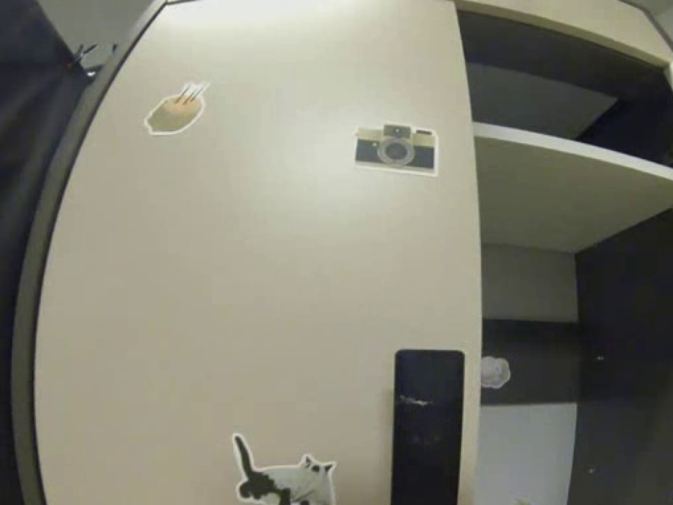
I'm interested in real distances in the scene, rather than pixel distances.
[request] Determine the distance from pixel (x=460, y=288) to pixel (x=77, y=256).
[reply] around 211mm
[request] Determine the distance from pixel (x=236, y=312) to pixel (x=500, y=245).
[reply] around 400mm
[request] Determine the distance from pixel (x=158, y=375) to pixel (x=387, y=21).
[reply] around 303mm
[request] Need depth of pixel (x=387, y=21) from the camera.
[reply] around 274mm
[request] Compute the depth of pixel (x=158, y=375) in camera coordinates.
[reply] around 189mm
